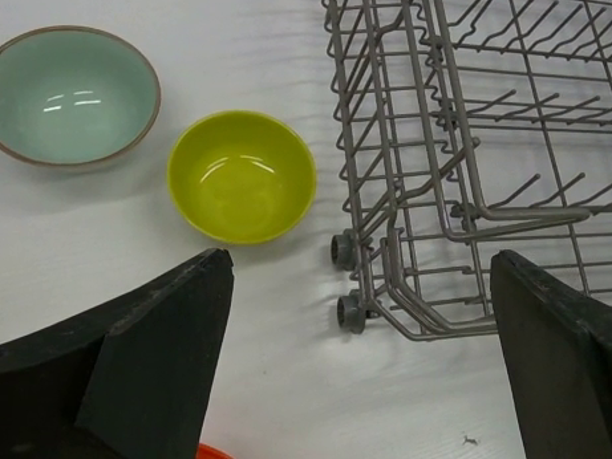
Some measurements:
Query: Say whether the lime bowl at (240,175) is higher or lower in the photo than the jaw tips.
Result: higher
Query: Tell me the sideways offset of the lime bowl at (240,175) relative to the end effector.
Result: 4.5in left
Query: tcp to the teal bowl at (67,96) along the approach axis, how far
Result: 9.5in
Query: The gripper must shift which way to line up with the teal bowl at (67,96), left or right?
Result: left
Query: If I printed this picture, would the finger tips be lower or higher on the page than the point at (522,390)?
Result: higher
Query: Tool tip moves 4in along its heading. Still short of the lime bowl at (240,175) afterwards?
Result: yes
